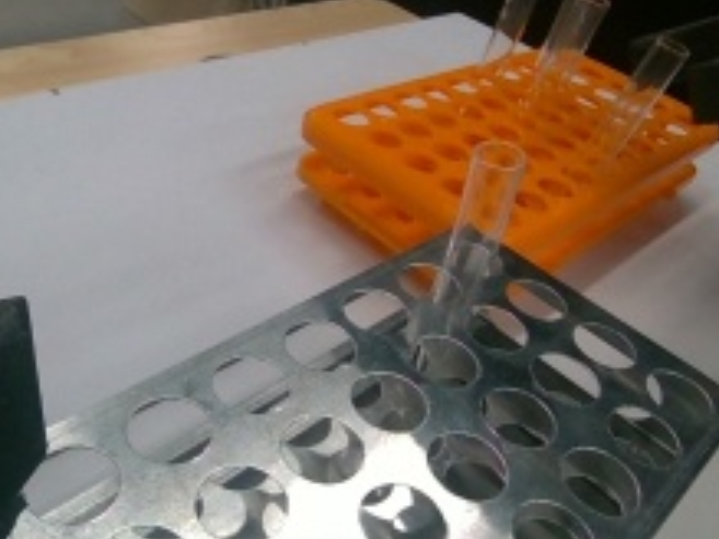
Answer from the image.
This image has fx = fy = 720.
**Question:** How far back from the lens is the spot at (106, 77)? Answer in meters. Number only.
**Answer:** 0.472

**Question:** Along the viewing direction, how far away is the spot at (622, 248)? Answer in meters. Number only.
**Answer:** 0.401

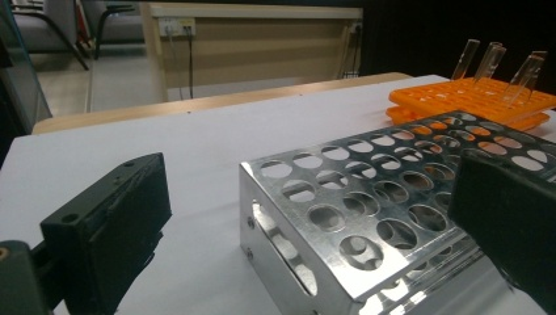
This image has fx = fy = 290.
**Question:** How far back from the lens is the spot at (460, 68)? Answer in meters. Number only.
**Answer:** 0.436

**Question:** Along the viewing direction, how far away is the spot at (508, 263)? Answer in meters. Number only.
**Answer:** 0.075

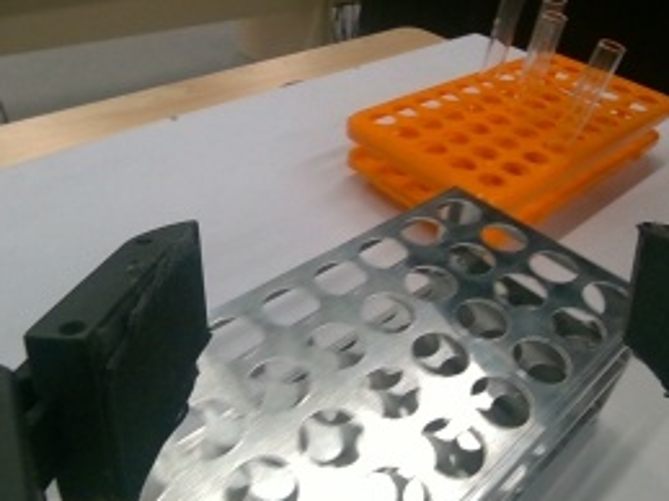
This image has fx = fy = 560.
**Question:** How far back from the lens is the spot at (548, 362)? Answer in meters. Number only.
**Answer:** 0.182

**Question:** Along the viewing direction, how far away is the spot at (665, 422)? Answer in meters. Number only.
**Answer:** 0.250

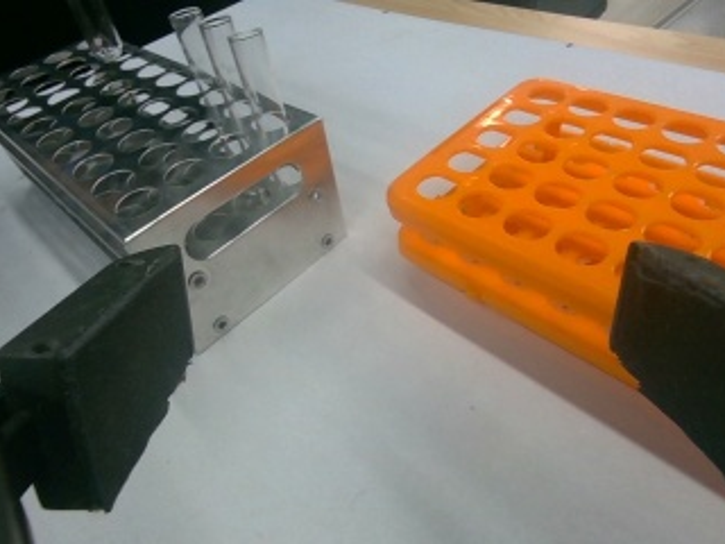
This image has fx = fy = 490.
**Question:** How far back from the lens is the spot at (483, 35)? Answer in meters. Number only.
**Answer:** 0.429

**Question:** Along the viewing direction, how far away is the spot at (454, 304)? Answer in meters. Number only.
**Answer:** 0.230

